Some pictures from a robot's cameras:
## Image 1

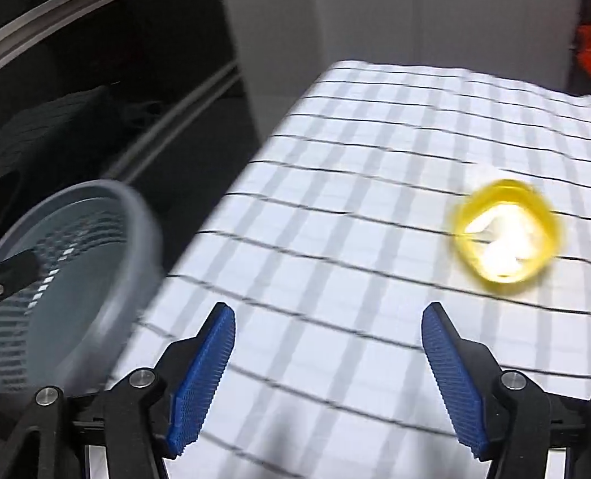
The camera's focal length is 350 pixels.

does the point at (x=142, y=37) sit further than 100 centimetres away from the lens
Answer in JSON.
{"result": false}
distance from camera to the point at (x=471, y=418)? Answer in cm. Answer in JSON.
{"result_cm": 6.5}
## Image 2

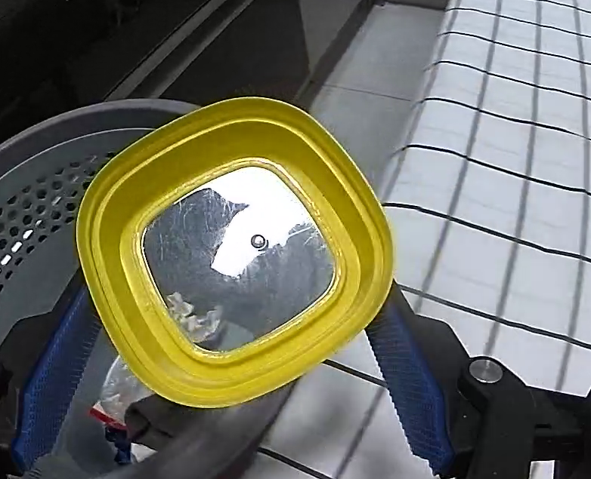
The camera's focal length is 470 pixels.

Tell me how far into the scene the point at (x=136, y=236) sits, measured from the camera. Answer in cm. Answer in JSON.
{"result_cm": 11.6}
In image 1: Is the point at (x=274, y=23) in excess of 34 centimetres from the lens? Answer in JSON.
{"result": true}
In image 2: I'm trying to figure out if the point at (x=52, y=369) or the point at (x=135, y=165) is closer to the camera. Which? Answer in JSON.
{"result": "point at (x=52, y=369)"}
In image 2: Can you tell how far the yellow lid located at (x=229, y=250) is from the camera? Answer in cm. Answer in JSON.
{"result_cm": 11.7}
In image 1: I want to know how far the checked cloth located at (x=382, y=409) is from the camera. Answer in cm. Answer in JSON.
{"result_cm": 17.2}
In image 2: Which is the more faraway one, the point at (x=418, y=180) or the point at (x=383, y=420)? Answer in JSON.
{"result": "point at (x=418, y=180)"}
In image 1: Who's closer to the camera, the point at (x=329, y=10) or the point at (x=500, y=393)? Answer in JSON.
{"result": "point at (x=500, y=393)"}
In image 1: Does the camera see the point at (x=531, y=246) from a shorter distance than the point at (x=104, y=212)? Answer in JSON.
{"result": true}
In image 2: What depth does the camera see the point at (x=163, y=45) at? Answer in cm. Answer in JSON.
{"result_cm": 48.2}
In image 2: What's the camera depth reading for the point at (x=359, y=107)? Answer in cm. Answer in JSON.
{"result_cm": 95.7}
